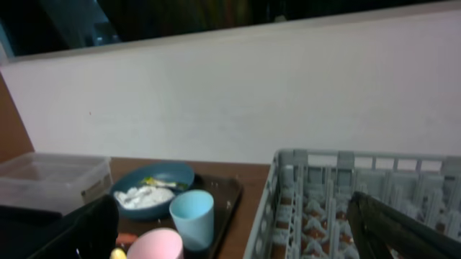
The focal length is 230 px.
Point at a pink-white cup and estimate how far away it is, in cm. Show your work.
Pixel: (159, 244)
Endpoints: (133, 243), (182, 243)
Size in the image = 182 - 133 = 49 px
Real size ≈ 7.1 cm
Distance = focal length · real size / size in the image = 230 · 7.1 / 49 = 33.3 cm
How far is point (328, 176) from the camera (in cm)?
51.8
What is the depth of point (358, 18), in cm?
50.3
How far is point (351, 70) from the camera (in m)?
0.532
